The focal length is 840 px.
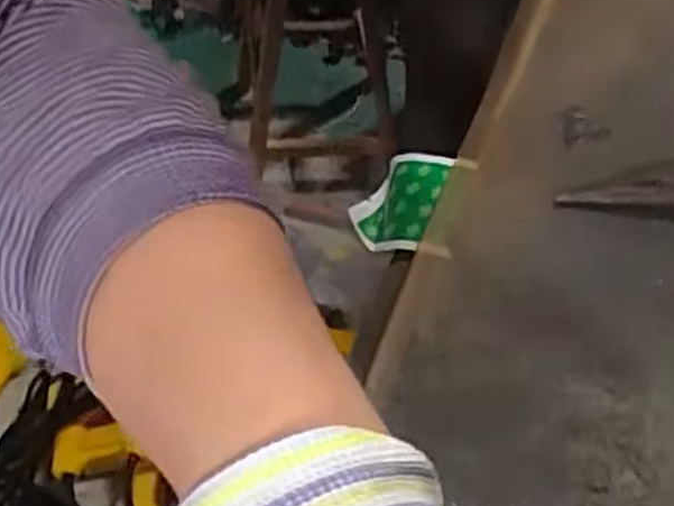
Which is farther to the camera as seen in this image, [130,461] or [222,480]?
[130,461]

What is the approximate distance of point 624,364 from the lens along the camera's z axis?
30.8 cm

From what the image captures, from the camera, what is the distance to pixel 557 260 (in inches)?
13.61

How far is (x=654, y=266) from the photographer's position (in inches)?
13.56

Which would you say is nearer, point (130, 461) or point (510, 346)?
point (510, 346)

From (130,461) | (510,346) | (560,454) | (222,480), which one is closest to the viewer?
(222,480)

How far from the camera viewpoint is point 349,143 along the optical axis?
1467mm

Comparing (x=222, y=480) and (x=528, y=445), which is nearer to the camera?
(x=222, y=480)

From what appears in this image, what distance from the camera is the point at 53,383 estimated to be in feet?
3.68

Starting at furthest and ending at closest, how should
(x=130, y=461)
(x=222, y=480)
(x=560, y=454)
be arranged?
1. (x=130, y=461)
2. (x=560, y=454)
3. (x=222, y=480)

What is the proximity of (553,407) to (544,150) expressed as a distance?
0.458 feet

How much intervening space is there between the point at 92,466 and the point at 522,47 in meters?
0.81

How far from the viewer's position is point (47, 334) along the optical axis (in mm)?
236

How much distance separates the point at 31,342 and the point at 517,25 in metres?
0.33

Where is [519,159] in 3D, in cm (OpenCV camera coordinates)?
(8.6, -4.3, 38.7)

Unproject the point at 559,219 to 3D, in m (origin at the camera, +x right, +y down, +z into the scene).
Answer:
(0.098, -0.015, 0.361)

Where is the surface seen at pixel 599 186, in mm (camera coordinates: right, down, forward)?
(120, -30, 374)

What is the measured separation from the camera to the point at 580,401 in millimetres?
299

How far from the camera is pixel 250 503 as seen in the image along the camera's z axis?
15.1 centimetres

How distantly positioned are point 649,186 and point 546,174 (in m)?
0.05

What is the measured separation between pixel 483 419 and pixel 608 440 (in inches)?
1.81

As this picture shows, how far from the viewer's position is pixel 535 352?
1.051ft

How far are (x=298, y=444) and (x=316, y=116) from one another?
1633 millimetres
